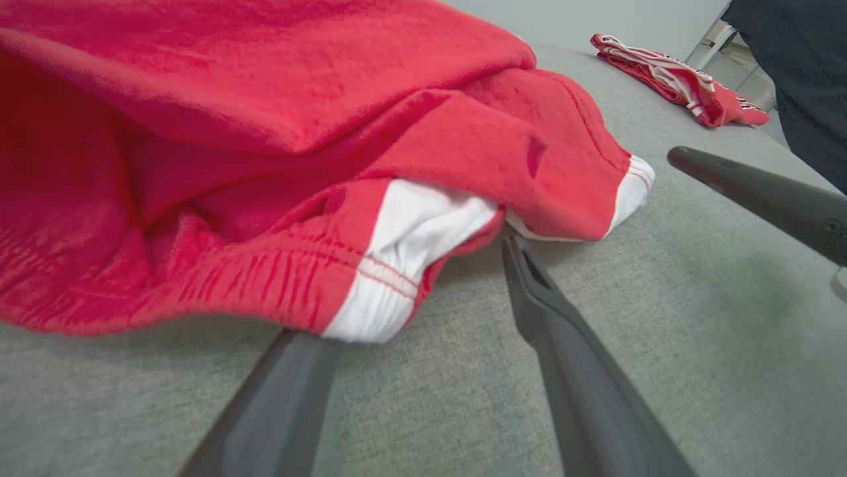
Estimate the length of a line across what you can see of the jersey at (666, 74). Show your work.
Real size ≈ 21.3 cm
Opposite edges: (601, 33), (746, 125)
Size in the image = sqrt((746 - 601)^2 + (125 - 33)^2) = 172 px
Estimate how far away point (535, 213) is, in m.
0.106
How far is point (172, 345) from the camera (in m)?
0.095
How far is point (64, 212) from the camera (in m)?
0.082
